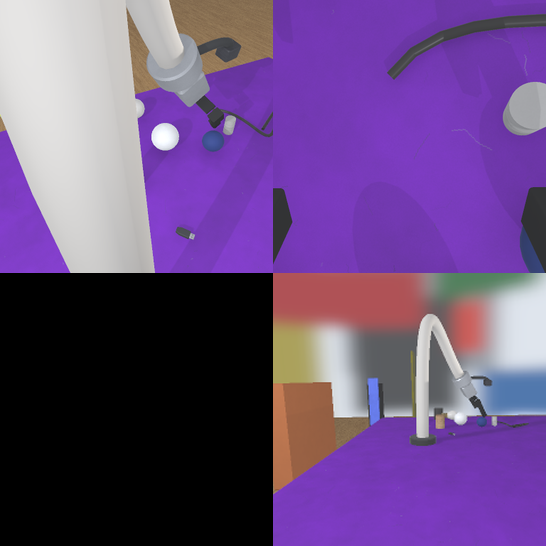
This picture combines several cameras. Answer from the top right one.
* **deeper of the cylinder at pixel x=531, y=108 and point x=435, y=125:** Point x=435, y=125
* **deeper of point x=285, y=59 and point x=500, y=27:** Point x=285, y=59
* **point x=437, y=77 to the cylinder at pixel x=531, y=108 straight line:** 65 mm
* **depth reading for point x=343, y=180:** 185 mm
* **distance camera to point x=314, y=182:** 190 mm
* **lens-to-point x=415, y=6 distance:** 182 mm
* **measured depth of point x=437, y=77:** 175 mm
